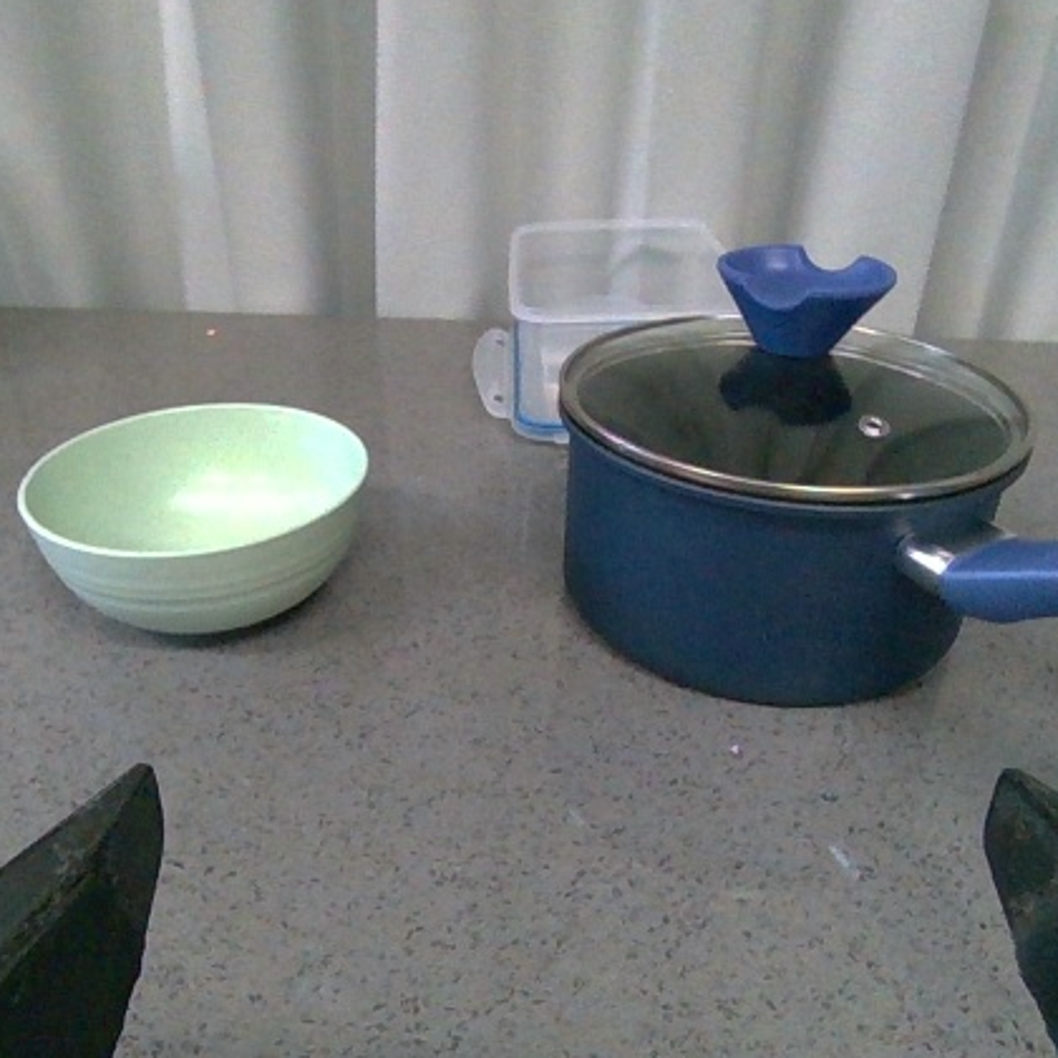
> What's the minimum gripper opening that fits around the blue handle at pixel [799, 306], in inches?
1.8in
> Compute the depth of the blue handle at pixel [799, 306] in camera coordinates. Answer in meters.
0.335m
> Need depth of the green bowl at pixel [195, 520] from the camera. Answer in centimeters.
44.1cm
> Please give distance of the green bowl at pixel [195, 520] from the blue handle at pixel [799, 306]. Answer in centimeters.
26.3cm
